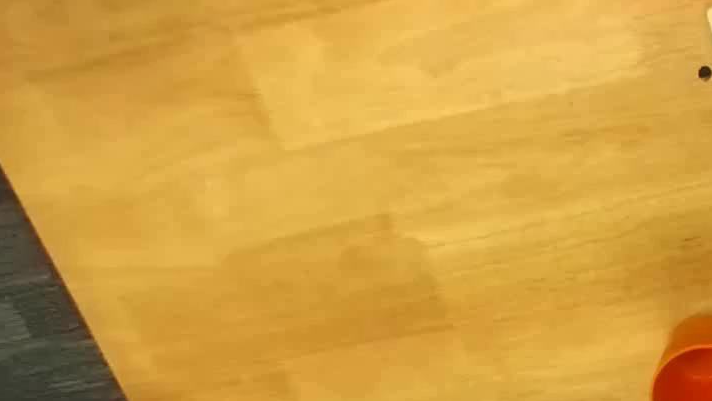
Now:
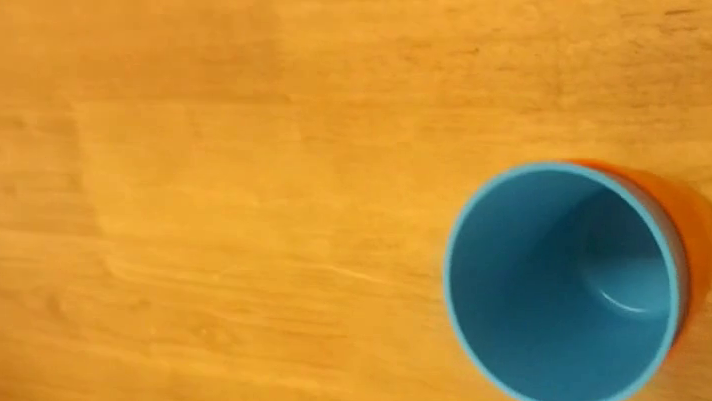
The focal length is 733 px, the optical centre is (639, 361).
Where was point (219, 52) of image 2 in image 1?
[395, 310]
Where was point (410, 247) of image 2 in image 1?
[551, 390]
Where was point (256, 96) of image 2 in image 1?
[427, 329]
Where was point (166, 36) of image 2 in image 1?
[353, 308]
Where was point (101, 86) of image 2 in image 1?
[303, 346]
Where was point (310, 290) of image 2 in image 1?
out of view
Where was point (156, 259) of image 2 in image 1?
out of view
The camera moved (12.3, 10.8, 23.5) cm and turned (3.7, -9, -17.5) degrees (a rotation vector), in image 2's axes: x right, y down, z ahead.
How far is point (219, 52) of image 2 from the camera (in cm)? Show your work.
Same point in image 1: (395, 310)
Lens distortion: small
Corrected for the turn = (395, 310) rotated by (-3.7, 9, 17.5) degrees = (535, 307)
Shift in x = 535 - 219 = 316 px
Pixels from centre = 535 - 639 = -104 px
Depth = (focal length × move right - pixels from centre × move ahead) / shift = (733 × 12.3 - (-104) × 23.5) / 316 = (9015.9 - (-2444)) / 316 = 11459.9 / 316 = 36.3 cm
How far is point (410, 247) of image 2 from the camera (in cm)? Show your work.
Same point in image 1: (551, 390)
Lens distortion: small
Corrected for the turn = (551, 390) rotated by (-3.7, 9, 17.5) degrees = (653, 426)
Shift in x = 653 - 410 = 243 px
Pixels from centre = 653 - 639 = 14 px
Depth = (focal length × move right - pixels from centre × move ahead) / shift = (733 × 12.3 - 14 × 23.5) / 243 = (9015.9 - 329) / 243 = 8686.9 / 243 = 35.7 cm
